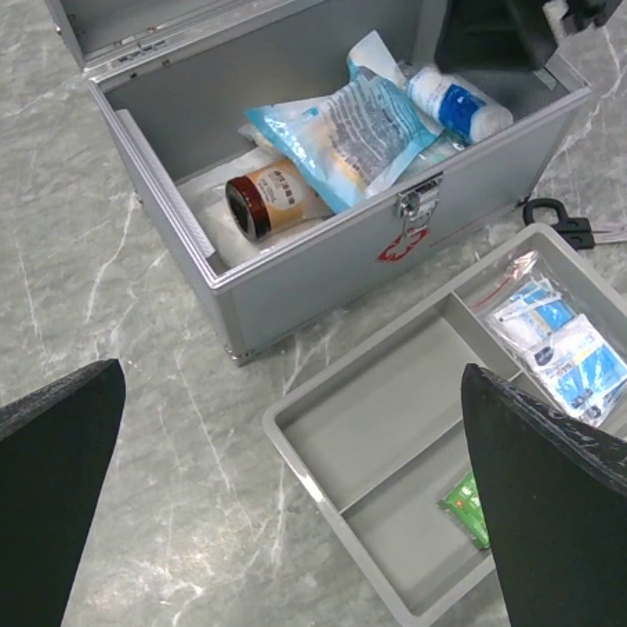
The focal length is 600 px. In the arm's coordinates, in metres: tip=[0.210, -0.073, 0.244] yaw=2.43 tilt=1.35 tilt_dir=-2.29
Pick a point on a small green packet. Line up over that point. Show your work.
Small green packet: pixel (460, 506)
Going straight down, the gripper lands at: (293, 508)
Offset right in the picture ≈ 0.096 m
Offset up in the picture ≈ 0.000 m
Picture right, in the arm's axes = (cos(yaw), sin(yaw)) = (cos(2.43), sin(2.43)) = (-0.757, 0.653)
Picture up, in the arm's axes = (-sin(yaw), cos(yaw)) = (-0.653, -0.757)
Move = offset right × picture right + offset up × picture up = 0.096 × (-0.757, 0.653) + 0.000 × (-0.653, -0.757) = (-0.073, 0.063) m
Goal = tip + move = (0.210, -0.073) + (-0.073, 0.063) = (0.137, -0.010) m
Distance to move = √((-0.073)² + 0.063²) = 0.096 m
Lined up to begin with (within 0.02 m)? 0.096 ≥ 0.02, so no
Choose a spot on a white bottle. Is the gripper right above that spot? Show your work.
White bottle: pixel (468, 115)
Going straight down, the gripper lands at: (293, 508)
Offset right in the picture ≈ 0.112 m
Offset up in the picture ≈ 0.245 m
Picture right, in the arm's axes = (cos(yaw), sin(yaw)) = (cos(2.43), sin(2.43)) = (-0.757, 0.653)
Picture up, in the arm's axes = (-sin(yaw), cos(yaw)) = (-0.653, -0.757)
Move = offset right × picture right + offset up × picture up = 0.112 × (-0.757, 0.653) + 0.245 × (-0.653, -0.757) = (-0.245, -0.112) m
Goal = tip + move = (0.210, -0.073) + (-0.245, -0.112) = (-0.035, -0.185) m
Distance to move = √((-0.245)² + (-0.112)²) = 0.269 m
Lined up (within 0.02 m)? 0.269 ≥ 0.02, so no
